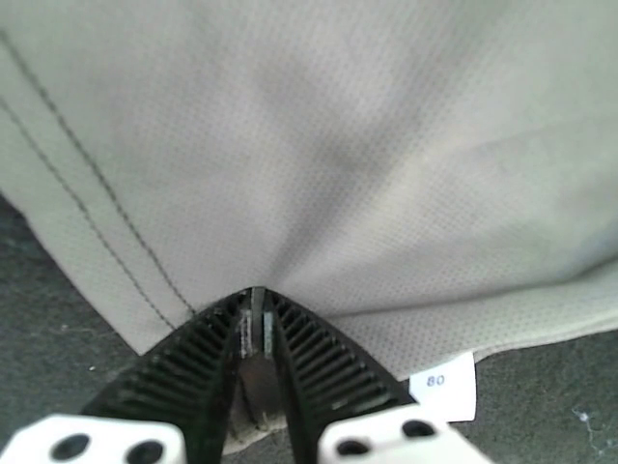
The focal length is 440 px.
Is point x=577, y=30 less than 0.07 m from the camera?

No

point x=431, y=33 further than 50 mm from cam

Yes

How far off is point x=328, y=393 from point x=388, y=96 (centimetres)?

Somewhere around 8.0 cm.

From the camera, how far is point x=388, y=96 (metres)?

I'd say 0.123 m.

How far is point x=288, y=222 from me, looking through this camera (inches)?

5.5 in.

